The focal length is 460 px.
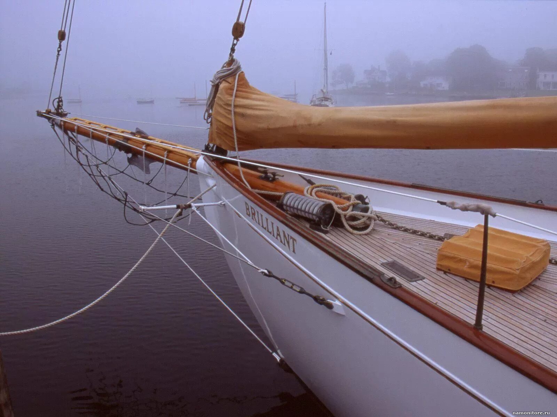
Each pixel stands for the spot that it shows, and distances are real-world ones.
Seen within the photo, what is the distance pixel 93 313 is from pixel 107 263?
2.48 m

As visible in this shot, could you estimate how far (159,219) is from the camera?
5652mm

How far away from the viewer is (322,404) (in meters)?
5.77

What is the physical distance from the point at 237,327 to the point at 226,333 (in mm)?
239

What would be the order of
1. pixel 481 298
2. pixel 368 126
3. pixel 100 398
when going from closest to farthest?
pixel 481 298, pixel 368 126, pixel 100 398

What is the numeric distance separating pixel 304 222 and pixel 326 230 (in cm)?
22

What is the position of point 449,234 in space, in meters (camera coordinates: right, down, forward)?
(1.69, 0.25, 4.54)

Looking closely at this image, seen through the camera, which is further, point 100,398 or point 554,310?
point 100,398

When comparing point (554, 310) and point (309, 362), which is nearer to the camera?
point (554, 310)

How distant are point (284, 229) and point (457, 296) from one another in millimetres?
1537

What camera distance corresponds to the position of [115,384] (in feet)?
20.2

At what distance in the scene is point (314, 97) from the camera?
40.8 metres

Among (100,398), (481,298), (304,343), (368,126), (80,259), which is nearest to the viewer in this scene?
(481,298)

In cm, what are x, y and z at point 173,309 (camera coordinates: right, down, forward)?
(-188, 181, 820)

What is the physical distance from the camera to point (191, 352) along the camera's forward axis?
6.89 meters

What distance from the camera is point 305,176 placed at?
5.96 m

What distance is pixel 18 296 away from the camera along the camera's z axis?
8.90 metres

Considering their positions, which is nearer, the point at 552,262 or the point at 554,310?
the point at 554,310

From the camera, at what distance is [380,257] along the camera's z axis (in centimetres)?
388

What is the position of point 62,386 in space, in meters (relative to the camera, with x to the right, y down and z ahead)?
(-2.90, 2.40, 6.14)

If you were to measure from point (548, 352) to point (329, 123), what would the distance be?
2271 millimetres

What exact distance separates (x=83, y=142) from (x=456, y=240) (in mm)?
25787

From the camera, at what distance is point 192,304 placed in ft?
27.6
